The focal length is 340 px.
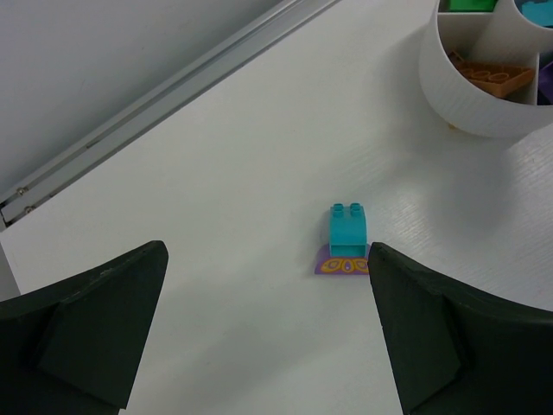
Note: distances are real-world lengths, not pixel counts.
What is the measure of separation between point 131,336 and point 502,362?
0.109 m

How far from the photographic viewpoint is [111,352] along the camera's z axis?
104 millimetres

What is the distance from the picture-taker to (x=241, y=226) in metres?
0.370

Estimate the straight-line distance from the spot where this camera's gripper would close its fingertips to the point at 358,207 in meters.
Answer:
0.180

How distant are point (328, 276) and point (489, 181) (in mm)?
183

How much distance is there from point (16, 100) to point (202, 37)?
22.3 cm

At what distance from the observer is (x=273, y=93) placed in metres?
0.383

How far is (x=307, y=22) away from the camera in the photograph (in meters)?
0.392

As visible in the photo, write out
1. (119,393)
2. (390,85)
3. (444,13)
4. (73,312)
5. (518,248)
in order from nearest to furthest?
(73,312) → (119,393) → (444,13) → (518,248) → (390,85)

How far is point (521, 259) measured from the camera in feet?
1.029

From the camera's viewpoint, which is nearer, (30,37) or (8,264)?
(30,37)

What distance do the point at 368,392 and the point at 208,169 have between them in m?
0.285

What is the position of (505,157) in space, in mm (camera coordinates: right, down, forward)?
(222, -53, 328)

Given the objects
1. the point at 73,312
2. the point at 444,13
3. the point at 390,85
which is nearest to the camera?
the point at 73,312

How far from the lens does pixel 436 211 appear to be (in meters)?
0.334

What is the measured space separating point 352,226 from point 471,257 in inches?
5.05

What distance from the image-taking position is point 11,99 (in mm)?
367

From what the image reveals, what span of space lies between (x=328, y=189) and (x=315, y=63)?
0.145m

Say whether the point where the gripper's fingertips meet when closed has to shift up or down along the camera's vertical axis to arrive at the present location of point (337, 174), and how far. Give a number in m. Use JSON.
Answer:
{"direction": "up", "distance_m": 0.056}

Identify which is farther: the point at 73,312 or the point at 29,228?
the point at 29,228

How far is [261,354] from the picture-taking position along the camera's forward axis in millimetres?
348

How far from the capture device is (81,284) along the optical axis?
95mm

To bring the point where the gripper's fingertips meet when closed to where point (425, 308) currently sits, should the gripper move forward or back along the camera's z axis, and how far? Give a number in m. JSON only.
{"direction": "back", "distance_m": 0.057}

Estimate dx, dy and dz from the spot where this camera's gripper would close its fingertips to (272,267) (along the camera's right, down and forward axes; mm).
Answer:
(-1, 42, 208)

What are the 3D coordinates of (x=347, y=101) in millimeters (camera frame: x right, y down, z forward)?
(75, -120, 365)

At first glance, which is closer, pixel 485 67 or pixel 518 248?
pixel 485 67

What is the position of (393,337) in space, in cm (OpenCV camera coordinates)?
(4.0, 4.4, 11.8)
